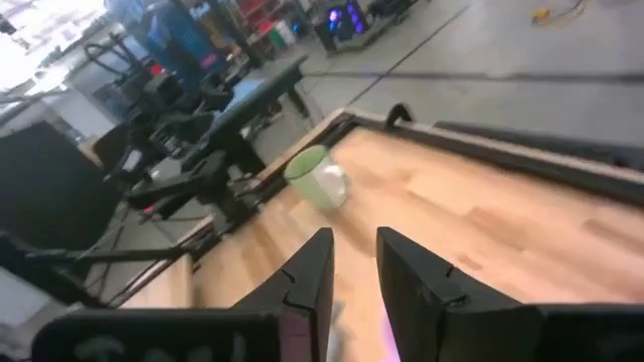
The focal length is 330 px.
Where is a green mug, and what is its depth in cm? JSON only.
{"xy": [314, 174], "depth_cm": 55.0}
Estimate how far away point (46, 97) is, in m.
4.828
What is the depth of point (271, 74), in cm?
117.0
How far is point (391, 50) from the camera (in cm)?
387.2
